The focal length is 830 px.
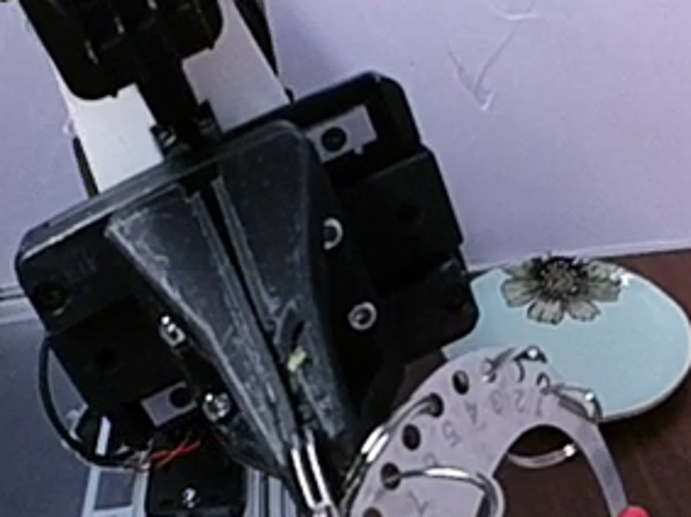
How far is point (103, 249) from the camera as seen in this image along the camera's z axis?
176 mm

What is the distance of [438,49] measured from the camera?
0.700 meters

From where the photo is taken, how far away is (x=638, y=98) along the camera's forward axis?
2.380 feet

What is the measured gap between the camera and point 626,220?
79.4 centimetres

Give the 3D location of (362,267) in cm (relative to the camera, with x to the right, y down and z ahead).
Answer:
(0.4, 0.2, 18.4)

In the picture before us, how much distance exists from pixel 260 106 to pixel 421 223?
48 mm

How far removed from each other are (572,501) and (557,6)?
16.40 inches

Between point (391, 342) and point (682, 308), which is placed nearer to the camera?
point (391, 342)

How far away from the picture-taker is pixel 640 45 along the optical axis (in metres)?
0.699

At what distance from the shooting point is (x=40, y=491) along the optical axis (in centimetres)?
56.6

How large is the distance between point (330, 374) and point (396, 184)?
0.258 ft

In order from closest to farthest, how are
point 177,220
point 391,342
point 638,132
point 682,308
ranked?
1. point 177,220
2. point 391,342
3. point 682,308
4. point 638,132

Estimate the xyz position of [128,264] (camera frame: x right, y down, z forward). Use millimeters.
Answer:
(-44, 1, 165)

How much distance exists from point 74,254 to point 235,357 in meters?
0.059

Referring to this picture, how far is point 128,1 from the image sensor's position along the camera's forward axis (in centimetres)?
15.3

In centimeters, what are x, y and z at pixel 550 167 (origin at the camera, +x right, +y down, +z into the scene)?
(19.1, -8.8, 76.2)

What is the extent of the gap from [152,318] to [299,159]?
0.054 metres

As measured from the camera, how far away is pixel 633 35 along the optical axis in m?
0.695

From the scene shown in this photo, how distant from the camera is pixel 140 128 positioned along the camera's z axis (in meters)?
0.191

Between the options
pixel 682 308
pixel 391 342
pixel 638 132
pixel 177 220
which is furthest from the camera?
pixel 638 132

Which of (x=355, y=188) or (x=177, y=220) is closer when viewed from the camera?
(x=177, y=220)

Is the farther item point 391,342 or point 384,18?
point 384,18

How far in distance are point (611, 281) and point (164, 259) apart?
572mm
